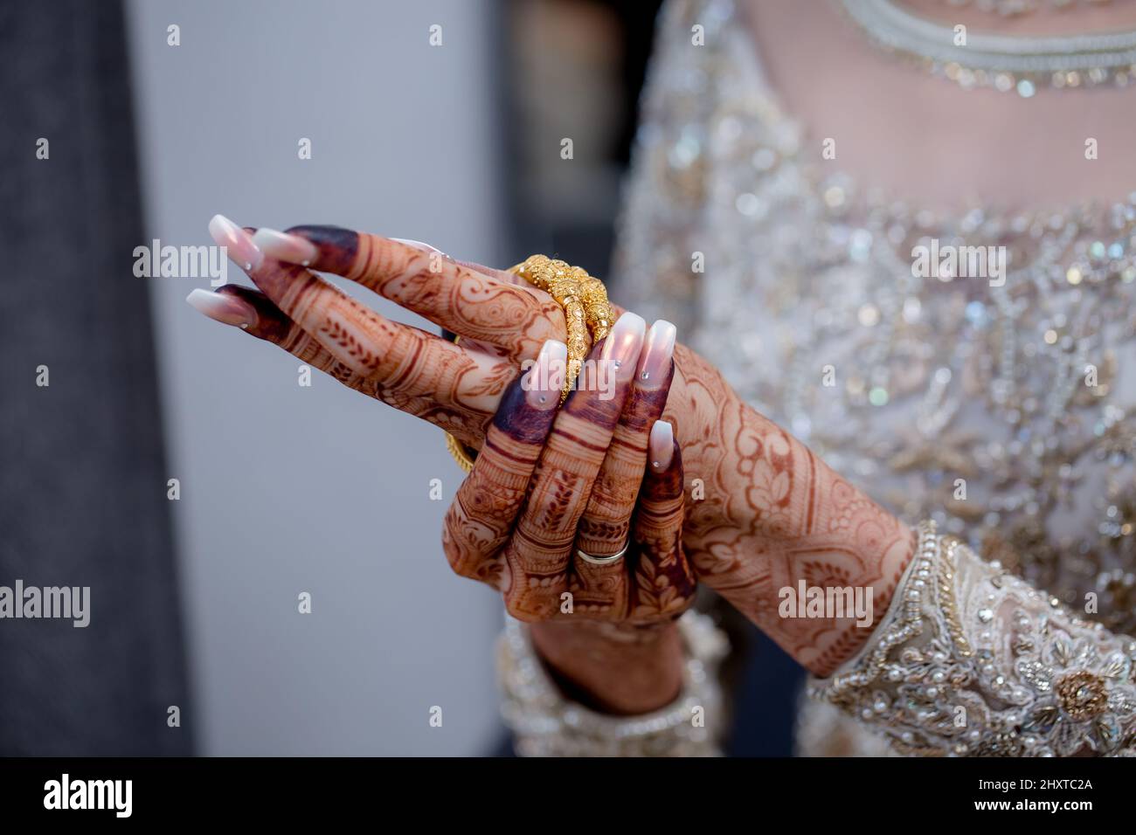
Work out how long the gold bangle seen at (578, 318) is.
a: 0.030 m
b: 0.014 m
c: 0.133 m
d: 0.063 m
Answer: d
